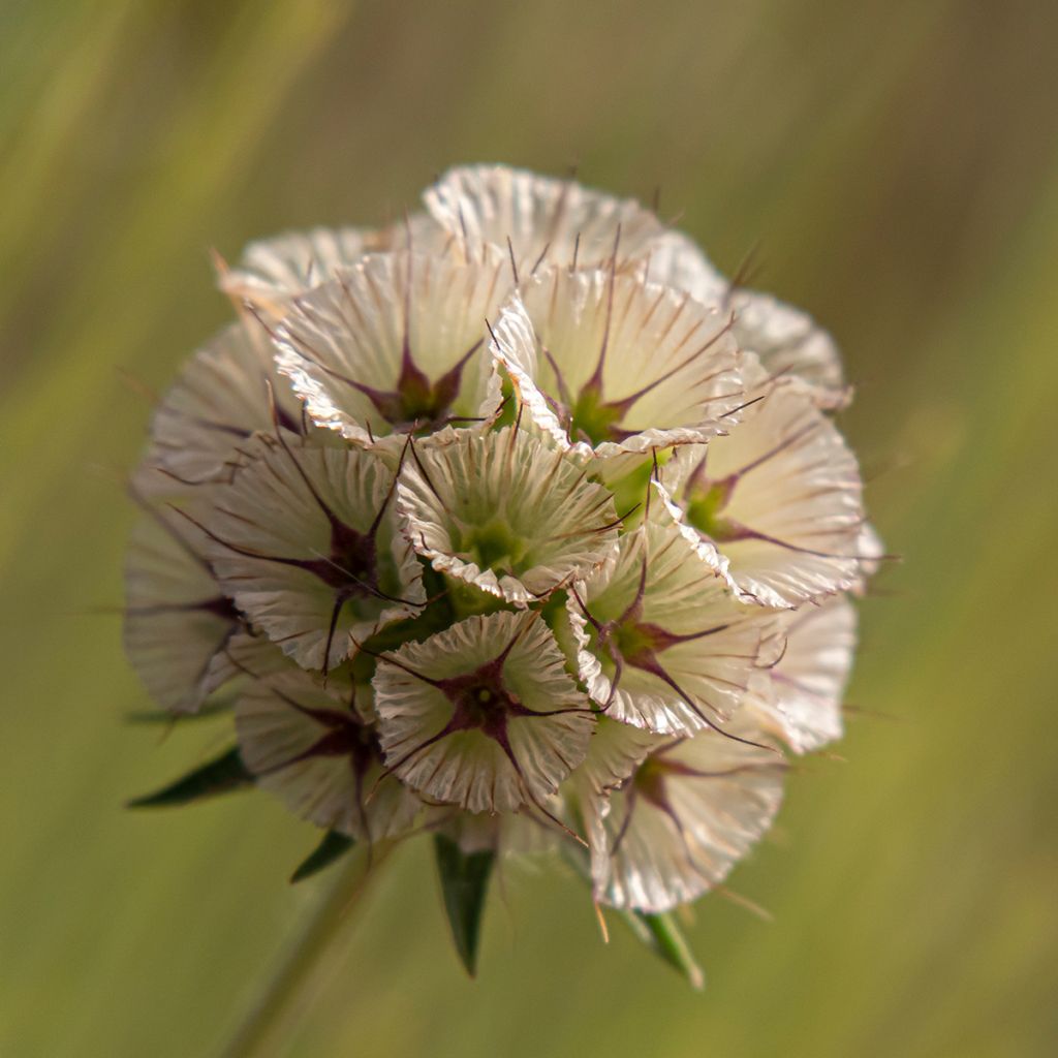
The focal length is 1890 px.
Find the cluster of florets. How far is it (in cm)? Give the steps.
Location: (507, 537)
Opposite edges: (174, 390), (840, 680)
Size in the image = √((840 - 174)² + (680 - 390)²) = 726 px
Real size ≈ 2.5 cm
Distance = focal length × real size / size in the image = 1890 × 2.5 / 726 = 6.5 cm
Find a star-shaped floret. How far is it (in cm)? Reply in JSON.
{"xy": [618, 362], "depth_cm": 6.6}
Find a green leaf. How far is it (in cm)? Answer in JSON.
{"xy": [653, 932], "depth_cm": 6.9}
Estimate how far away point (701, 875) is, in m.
0.069
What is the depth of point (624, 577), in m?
0.063
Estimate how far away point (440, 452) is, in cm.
6.1
